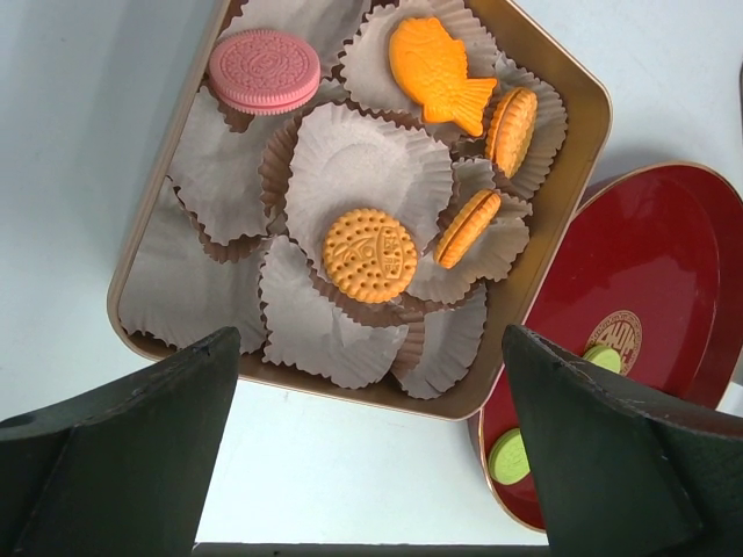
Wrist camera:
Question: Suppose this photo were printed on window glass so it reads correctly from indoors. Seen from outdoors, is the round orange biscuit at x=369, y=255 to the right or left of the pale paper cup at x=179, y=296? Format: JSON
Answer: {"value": "left"}

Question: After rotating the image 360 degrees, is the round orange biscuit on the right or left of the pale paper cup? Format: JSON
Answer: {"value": "right"}

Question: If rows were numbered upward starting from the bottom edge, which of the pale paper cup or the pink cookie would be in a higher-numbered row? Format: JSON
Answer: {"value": "the pink cookie"}

